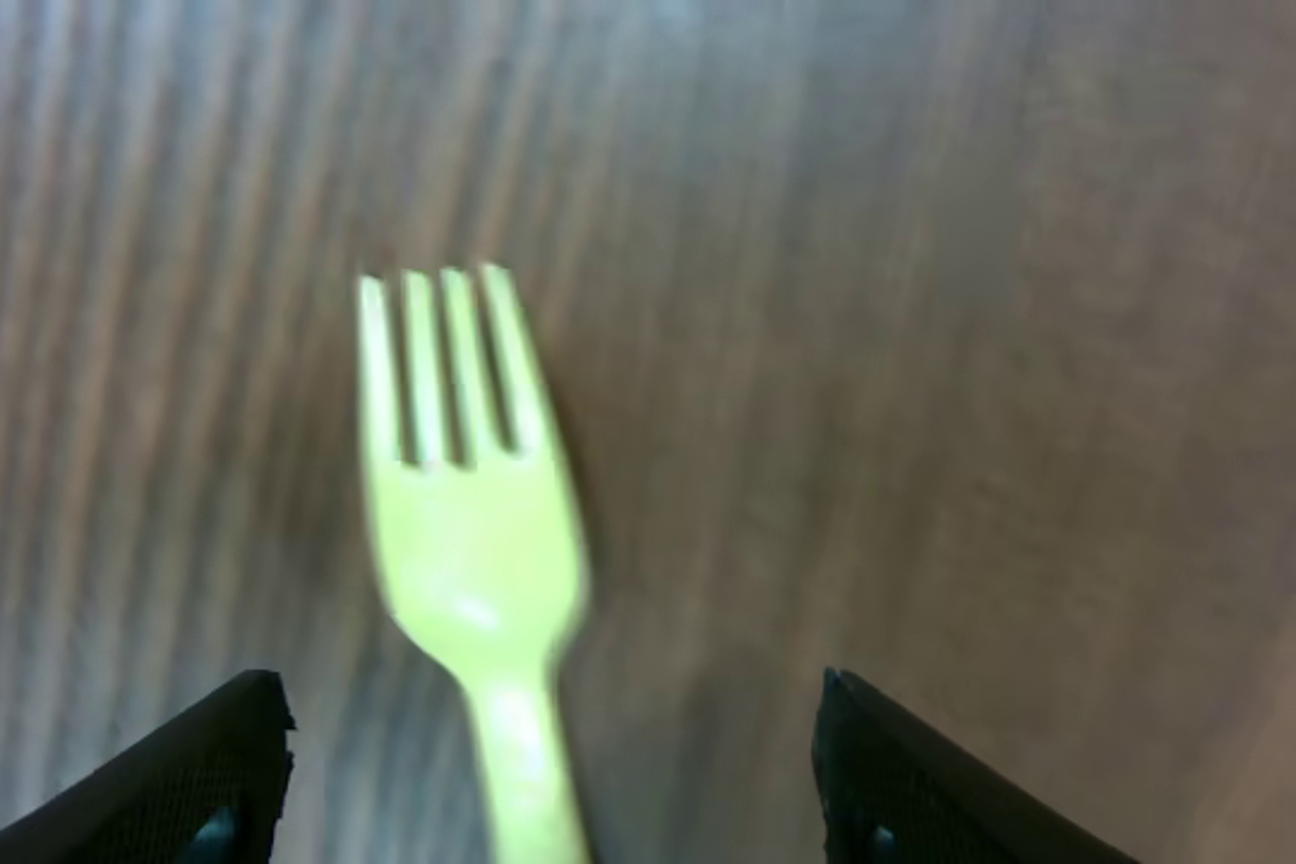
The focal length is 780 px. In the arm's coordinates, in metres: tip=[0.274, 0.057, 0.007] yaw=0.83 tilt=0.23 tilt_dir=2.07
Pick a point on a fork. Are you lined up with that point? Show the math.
Fork: pixel (471, 534)
Spot straight below the gripper: (544, 666)
Offset right in the picture ≈ -0.010 m
Offset up in the picture ≈ 0.020 m
Picture right, in the arm's axes = (cos(yaw), sin(yaw)) = (cos(0.83), sin(0.83)) = (0.675, 0.738)
Picture up, in the arm's axes = (-sin(yaw), cos(yaw)) = (-0.738, 0.675)
Move = offset right * picture right + offset up * picture up = -0.010 * (0.675, 0.738) + 0.020 * (-0.738, 0.675) = (-0.022, 0.006) m
Target = tip + move = (0.274, 0.057) + (-0.022, 0.006) = (0.252, 0.063) m
Length of the move = sqrt((-0.022)^2 + 0.006^2) = 0.023 m
Lined up (within 0.02 m)? 0.023 >= 0.02, so no
